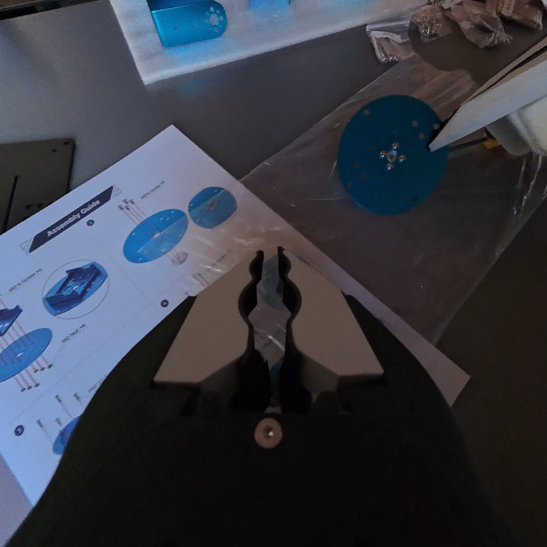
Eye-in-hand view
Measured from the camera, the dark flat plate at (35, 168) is 0.18 m away.
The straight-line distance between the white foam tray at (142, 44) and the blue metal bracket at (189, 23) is 0.05 m.
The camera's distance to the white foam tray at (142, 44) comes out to 0.22 m.
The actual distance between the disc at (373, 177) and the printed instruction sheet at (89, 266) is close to 0.21 m.
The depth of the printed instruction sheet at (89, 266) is 0.16 m.
